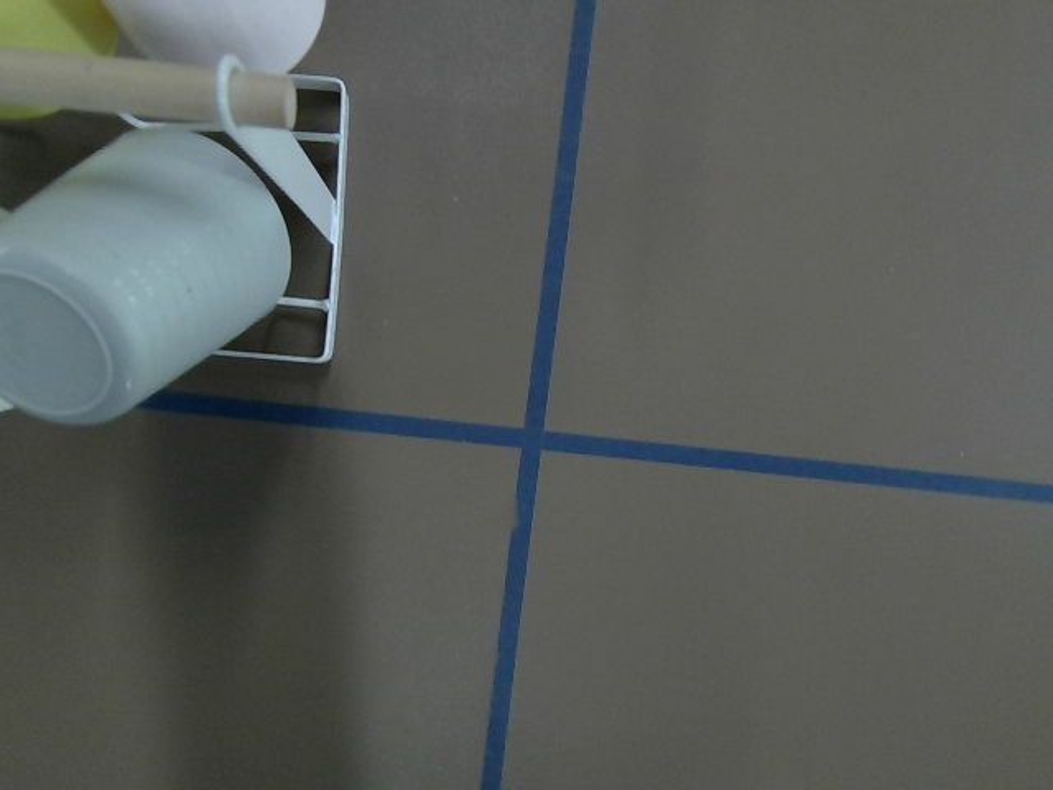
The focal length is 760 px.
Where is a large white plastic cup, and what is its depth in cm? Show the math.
Position in the image: (148, 255)
Edge pixels: (57, 182), (185, 369)
Span in the image = √((185 - 57)² + (369 - 182)²) = 227 px
Real span ≈ 6.3 cm
Distance = focal length × real span / span in the image = 760 × 6.3 / 227 = 21.1 cm
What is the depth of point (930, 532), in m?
0.395
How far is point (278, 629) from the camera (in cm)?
36.5
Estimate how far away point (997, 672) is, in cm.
40.2
